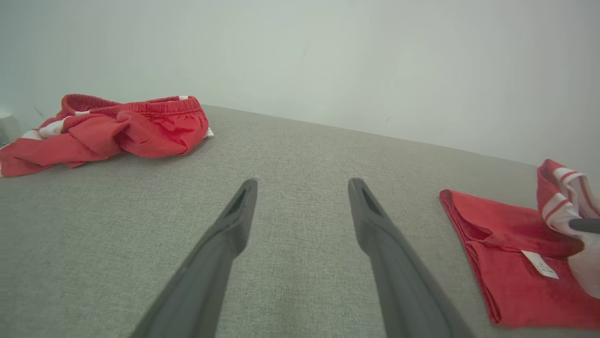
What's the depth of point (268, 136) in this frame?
38.2 centimetres
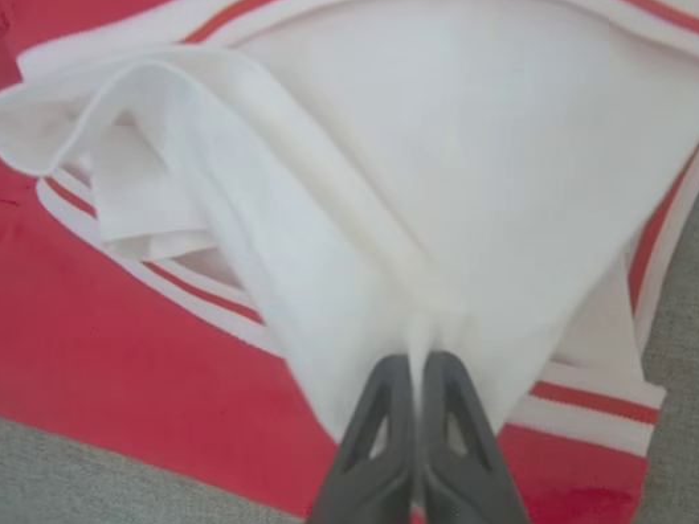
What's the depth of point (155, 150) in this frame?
15.1 centimetres
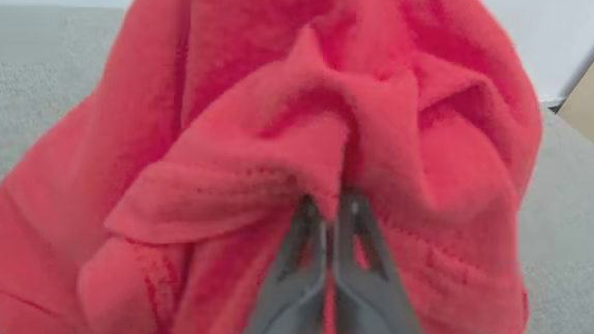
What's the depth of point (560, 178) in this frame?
41.4 centimetres
